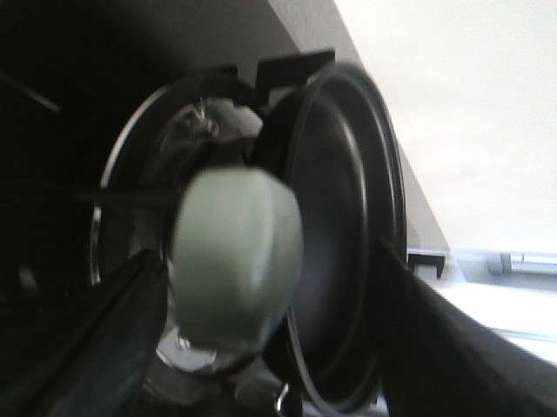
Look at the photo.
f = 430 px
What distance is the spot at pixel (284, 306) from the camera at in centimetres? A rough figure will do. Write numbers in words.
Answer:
eleven centimetres
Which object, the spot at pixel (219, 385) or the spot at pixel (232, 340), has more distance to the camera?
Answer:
the spot at pixel (219, 385)
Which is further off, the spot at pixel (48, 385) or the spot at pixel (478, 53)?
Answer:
the spot at pixel (478, 53)
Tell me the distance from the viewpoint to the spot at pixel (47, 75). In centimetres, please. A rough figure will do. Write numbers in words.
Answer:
sixteen centimetres
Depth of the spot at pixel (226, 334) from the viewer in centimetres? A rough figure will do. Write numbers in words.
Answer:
ten centimetres
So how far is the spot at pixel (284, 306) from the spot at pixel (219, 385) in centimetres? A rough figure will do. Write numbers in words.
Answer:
fifteen centimetres
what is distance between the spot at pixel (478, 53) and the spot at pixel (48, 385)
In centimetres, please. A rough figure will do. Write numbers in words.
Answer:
fifty centimetres
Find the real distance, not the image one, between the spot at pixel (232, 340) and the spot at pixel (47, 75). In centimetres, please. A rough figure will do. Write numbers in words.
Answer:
twelve centimetres
